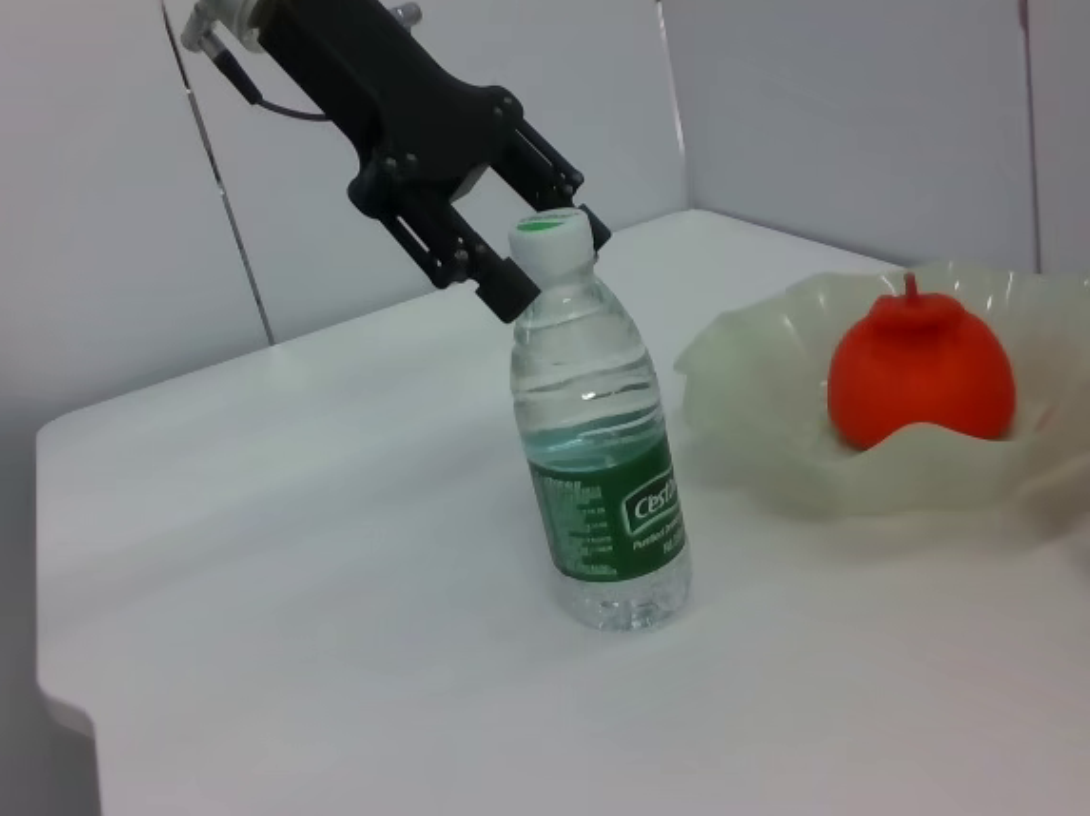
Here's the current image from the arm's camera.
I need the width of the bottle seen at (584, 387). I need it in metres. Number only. 0.058
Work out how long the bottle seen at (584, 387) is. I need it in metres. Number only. 0.180
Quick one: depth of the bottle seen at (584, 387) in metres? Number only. 0.455
